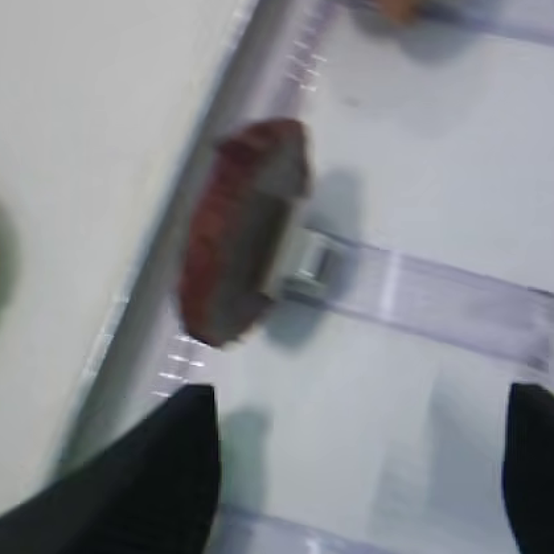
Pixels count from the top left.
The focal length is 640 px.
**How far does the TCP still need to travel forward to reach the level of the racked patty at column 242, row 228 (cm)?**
approximately 9.8 cm

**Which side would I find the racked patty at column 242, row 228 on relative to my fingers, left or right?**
left

